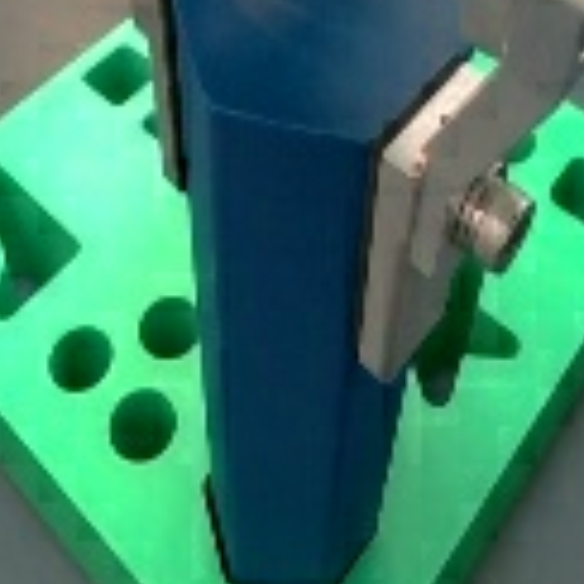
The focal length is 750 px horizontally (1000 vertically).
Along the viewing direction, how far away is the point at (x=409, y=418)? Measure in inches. 9.8 inches.
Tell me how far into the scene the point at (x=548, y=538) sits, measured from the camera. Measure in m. 0.281 meters.
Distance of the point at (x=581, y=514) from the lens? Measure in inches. 11.3 inches.
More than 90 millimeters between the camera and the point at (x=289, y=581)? Yep.
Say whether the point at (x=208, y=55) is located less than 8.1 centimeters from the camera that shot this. Nope.
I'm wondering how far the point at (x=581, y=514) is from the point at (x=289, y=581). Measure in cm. 14.0 centimeters.
